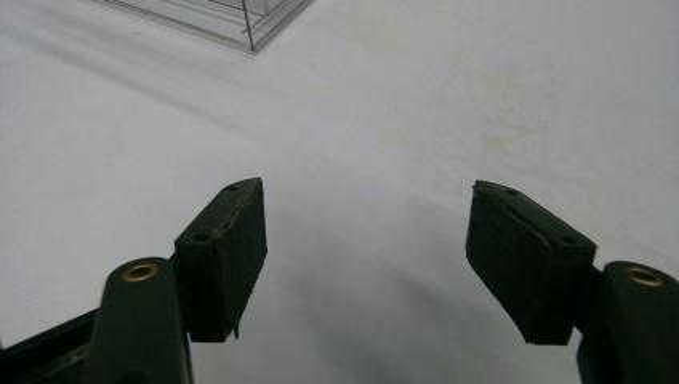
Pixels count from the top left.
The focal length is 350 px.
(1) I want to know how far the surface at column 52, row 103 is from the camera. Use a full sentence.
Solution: The estimated depth of the surface at column 52, row 103 from the camera is 17.6 centimetres.
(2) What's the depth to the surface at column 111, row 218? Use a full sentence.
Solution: The surface at column 111, row 218 has a depth from the camera of 13.9 centimetres.
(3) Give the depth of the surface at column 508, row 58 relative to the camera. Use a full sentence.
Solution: The surface at column 508, row 58 is at a depth of 20.2 centimetres.
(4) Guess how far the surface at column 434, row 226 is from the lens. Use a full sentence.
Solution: The depth of the surface at column 434, row 226 is 14.0 centimetres.
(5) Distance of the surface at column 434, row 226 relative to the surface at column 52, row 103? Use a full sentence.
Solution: The vector from the surface at column 52, row 103 to the surface at column 434, row 226 has a length of 19.7 centimetres.
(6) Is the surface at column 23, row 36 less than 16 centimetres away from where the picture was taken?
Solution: No
